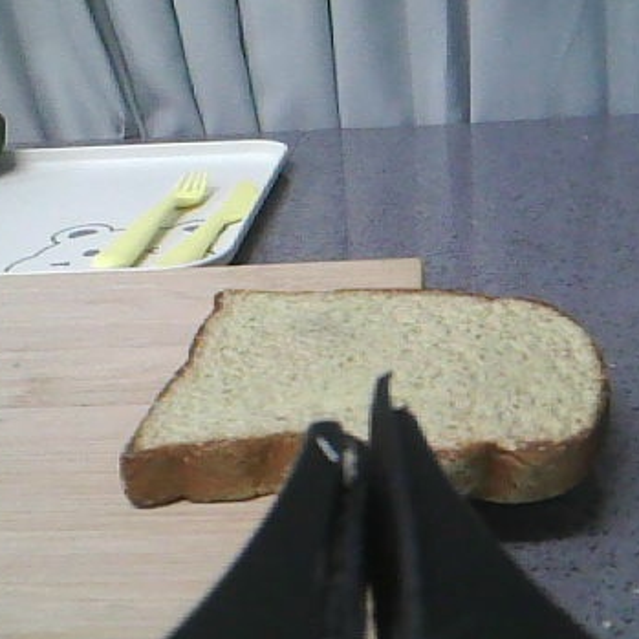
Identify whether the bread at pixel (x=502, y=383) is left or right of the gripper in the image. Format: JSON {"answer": "right"}
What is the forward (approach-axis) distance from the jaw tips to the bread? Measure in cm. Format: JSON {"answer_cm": 15.2}
